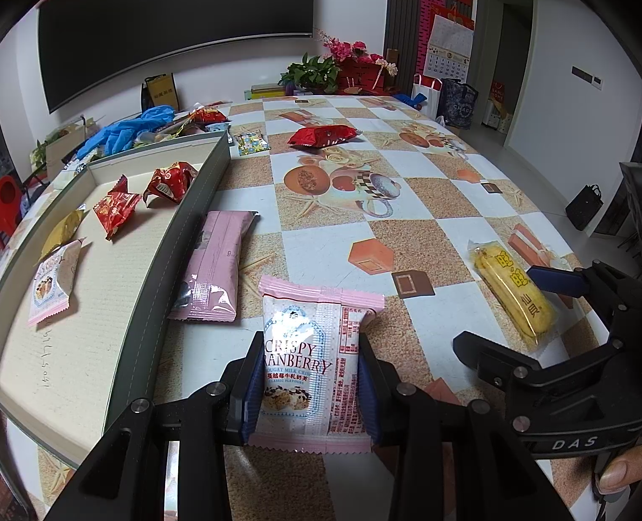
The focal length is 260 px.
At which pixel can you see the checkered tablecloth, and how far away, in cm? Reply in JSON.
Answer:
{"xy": [421, 207], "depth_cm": 21.0}

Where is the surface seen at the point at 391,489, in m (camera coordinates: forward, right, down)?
(0.076, 0.033, 0.099)

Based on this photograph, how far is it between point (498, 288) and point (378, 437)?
13.8 cm

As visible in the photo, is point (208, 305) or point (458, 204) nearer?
point (208, 305)

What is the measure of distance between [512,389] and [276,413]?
0.097 m

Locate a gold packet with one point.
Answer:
(63, 232)

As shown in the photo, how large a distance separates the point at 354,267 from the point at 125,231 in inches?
7.32

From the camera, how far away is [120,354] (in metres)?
0.075

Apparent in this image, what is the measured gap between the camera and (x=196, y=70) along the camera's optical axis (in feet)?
3.588

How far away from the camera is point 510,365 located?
8.5 centimetres

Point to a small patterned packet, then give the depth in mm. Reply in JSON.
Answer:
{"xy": [251, 142], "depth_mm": 272}

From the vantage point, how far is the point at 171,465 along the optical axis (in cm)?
7.6

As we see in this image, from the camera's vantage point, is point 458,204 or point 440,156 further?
point 440,156

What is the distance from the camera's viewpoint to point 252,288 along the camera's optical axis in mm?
146

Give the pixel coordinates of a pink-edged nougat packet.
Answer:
(52,283)

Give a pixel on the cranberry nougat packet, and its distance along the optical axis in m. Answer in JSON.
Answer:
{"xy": [314, 363], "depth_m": 0.096}

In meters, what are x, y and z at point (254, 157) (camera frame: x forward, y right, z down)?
(0.258, -0.071, -0.112)

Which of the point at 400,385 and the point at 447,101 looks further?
the point at 447,101

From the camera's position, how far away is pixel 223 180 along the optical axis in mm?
224

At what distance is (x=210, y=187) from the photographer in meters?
0.191

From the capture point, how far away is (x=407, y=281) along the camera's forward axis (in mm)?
155

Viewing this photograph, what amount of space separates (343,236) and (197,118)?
0.316m
